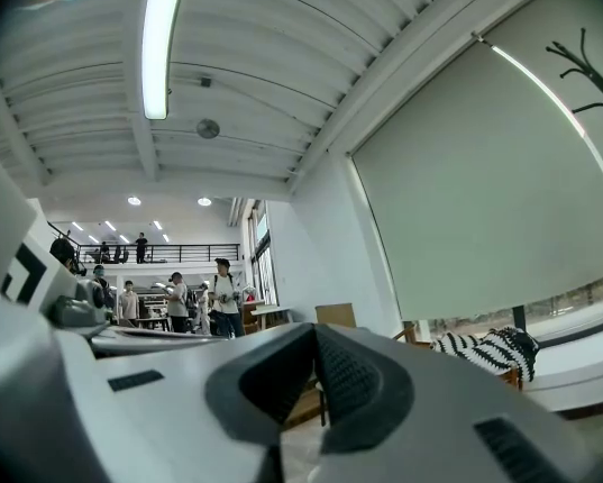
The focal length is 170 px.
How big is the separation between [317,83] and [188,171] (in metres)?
1.925

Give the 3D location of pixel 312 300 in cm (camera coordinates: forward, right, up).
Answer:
(224.0, 14.8, -80.2)

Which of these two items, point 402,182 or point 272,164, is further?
point 272,164

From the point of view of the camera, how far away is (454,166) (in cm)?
87.9

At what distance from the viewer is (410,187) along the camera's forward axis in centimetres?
120.8

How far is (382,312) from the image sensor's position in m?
1.259

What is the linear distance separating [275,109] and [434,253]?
196.9cm

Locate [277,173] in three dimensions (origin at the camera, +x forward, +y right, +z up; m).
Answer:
(2.494, -0.367, 1.037)

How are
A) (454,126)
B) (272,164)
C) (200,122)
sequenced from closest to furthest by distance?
(454,126) < (200,122) < (272,164)

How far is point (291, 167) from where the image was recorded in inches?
95.36

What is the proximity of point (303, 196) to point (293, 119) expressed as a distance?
1.025 meters

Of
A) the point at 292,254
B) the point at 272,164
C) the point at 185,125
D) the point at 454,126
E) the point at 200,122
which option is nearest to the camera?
the point at 454,126

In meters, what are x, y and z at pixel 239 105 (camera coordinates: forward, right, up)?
(1.366, -0.622, 1.332)

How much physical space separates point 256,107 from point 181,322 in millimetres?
3812

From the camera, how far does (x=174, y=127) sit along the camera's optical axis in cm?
138.8

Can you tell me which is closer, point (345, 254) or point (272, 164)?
point (345, 254)

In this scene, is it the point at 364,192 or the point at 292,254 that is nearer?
the point at 364,192

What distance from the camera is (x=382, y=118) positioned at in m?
1.323

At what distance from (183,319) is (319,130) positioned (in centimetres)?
399.2

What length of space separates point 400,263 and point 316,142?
5.496ft

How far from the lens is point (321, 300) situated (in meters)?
2.051

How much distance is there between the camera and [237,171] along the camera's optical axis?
226.7 centimetres

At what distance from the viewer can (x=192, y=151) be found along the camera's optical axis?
175.0 cm
